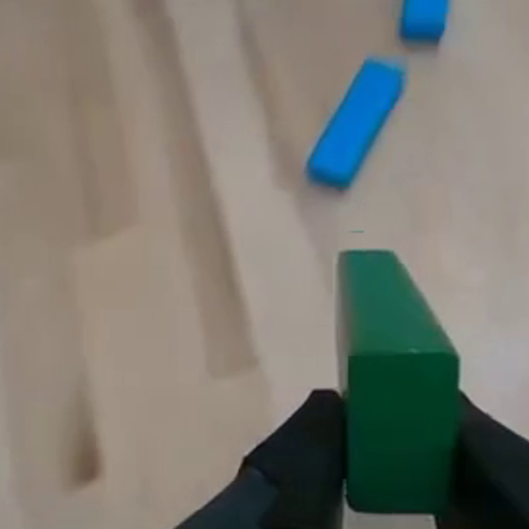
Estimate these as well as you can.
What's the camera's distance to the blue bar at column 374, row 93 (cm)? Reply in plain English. In camera coordinates, the blue bar at column 374, row 93 has a depth of 35 centimeters.
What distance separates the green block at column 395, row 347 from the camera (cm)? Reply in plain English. In camera coordinates, the green block at column 395, row 347 has a depth of 9 centimeters.
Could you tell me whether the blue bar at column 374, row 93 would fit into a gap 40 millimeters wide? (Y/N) Y.
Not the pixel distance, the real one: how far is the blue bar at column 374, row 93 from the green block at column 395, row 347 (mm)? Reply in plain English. Going straight from the blue bar at column 374, row 93 to the green block at column 395, row 347 covers 288 millimeters.
